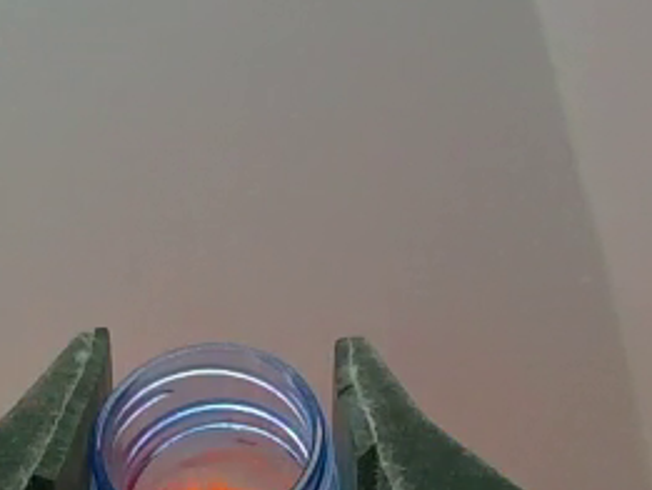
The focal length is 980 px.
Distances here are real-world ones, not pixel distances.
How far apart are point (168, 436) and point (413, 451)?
5.2 centimetres

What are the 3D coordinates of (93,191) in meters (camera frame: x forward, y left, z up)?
(0.447, 0.107, 0.025)

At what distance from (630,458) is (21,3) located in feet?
1.51

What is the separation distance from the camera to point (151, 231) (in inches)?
18.25

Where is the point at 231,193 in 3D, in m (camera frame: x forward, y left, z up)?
(0.477, 0.047, 0.025)

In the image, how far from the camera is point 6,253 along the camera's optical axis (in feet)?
1.43

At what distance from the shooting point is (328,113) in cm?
48.9

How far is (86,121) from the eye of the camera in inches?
17.24

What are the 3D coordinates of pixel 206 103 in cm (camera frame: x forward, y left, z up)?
(46.1, 5.7, 6.7)

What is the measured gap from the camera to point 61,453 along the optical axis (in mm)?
99

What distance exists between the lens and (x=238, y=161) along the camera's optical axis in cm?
47.4

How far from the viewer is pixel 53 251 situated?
44.5 centimetres

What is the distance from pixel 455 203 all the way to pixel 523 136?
2.14 inches

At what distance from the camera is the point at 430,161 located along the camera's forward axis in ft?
1.71

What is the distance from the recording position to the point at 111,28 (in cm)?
43.3

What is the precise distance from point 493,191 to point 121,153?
208 millimetres

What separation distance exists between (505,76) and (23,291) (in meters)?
0.27
